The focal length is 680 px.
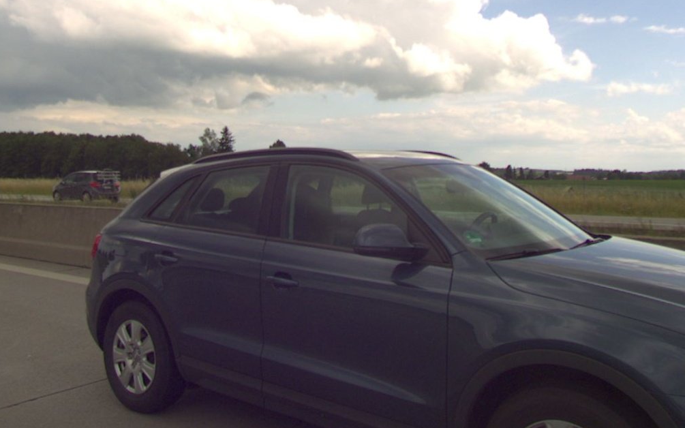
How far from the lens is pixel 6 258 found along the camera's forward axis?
11.5 meters

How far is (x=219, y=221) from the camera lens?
17.8 ft

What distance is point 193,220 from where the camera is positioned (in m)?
5.24

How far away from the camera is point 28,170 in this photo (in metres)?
5.26

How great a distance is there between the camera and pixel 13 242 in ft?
38.0
